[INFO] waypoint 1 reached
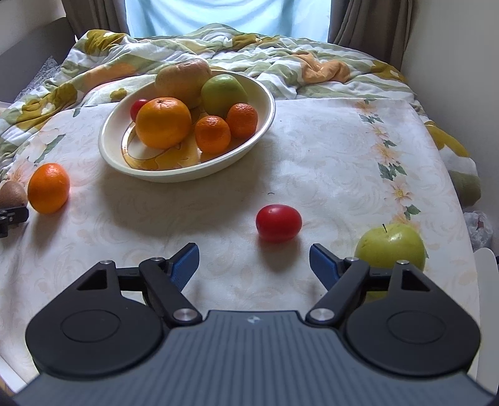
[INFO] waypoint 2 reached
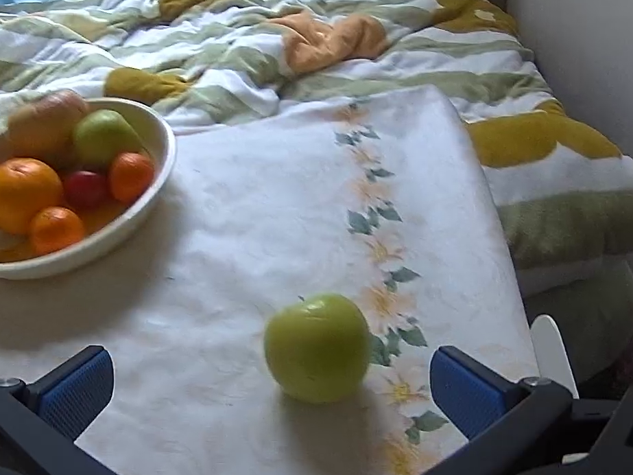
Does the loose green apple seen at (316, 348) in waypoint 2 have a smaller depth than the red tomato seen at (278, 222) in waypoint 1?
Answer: No.
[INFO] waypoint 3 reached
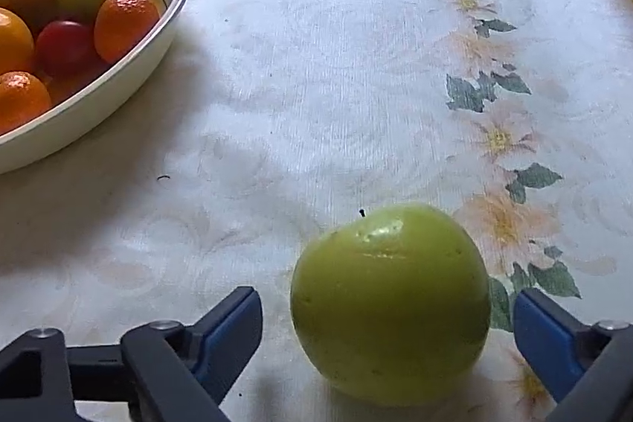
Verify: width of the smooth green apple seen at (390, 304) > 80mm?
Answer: No.
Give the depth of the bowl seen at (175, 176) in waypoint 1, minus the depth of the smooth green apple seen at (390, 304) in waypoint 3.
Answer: 63mm.
